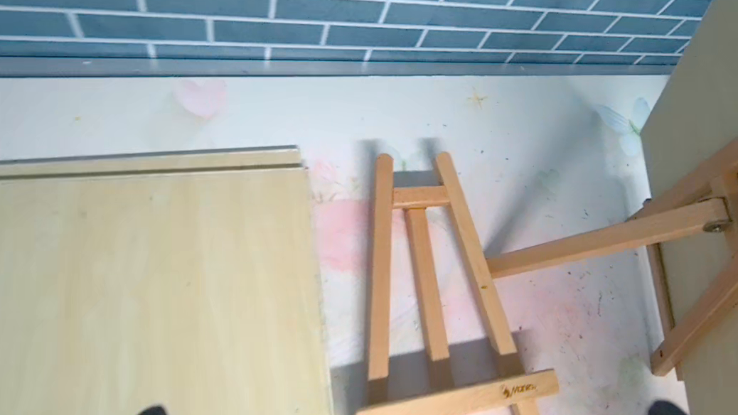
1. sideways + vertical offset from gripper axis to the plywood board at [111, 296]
You'd move 24.9 cm left and 20.5 cm down.
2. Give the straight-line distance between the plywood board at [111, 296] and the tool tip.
Roughly 40.3 cm.
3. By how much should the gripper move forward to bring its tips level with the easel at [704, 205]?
I'd say 25.2 cm.
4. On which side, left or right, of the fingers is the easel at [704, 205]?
right
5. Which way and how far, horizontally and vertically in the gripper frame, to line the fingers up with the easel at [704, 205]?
Move 23.5 cm right and 12.6 cm down.
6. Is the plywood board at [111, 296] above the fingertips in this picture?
Yes.
